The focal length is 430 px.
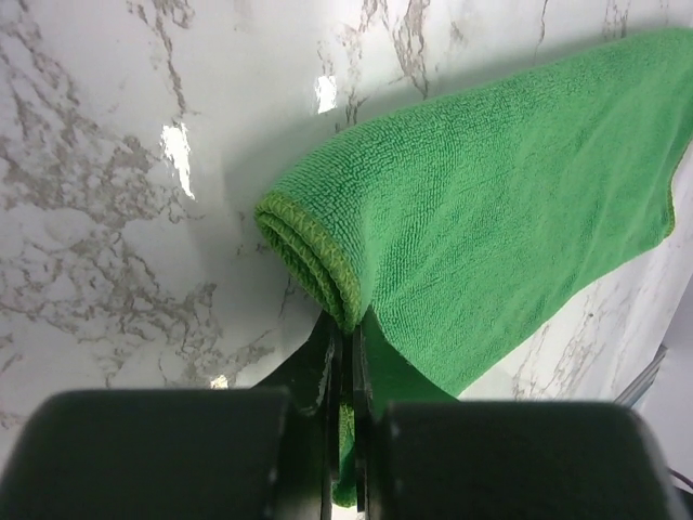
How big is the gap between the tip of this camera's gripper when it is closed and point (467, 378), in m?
0.09

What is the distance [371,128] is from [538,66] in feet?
0.29

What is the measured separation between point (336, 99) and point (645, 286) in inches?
17.93

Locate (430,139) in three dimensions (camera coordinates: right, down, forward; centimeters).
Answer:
(2.3, -3.6, 12.5)

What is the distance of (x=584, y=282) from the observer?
0.26m

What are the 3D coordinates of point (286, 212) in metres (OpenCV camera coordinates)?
(-0.016, -0.012, 0.105)

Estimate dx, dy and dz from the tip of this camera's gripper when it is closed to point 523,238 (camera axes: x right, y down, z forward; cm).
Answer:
(7.8, -2.9, 4.1)

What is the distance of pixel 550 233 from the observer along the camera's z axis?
0.20 m

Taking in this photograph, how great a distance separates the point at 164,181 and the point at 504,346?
7.23 inches

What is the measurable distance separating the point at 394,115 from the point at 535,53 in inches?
3.52

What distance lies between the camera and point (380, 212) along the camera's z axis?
118mm

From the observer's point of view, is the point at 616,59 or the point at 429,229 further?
the point at 616,59

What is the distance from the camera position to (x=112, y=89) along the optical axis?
0.285ft

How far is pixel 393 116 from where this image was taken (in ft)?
0.40

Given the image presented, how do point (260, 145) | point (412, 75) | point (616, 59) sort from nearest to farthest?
point (260, 145)
point (412, 75)
point (616, 59)

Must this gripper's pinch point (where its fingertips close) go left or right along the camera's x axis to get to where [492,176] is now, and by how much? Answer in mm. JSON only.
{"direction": "right", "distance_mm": 51}

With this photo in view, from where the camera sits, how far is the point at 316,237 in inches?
4.12

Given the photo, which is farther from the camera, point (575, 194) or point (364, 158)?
point (575, 194)

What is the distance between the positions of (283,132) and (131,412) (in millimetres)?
94

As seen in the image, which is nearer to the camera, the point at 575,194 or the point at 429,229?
the point at 429,229

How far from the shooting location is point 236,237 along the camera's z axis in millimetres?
118

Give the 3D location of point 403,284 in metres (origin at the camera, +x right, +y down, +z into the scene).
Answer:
(0.017, 0.008, 0.147)

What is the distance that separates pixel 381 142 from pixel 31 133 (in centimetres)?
7.9

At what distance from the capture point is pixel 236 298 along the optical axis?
0.13 meters

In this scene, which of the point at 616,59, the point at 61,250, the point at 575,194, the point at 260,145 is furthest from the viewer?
the point at 575,194

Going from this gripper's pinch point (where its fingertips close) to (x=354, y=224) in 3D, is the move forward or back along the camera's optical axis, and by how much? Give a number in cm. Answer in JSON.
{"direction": "back", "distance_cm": 4.0}

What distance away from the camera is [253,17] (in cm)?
9.9
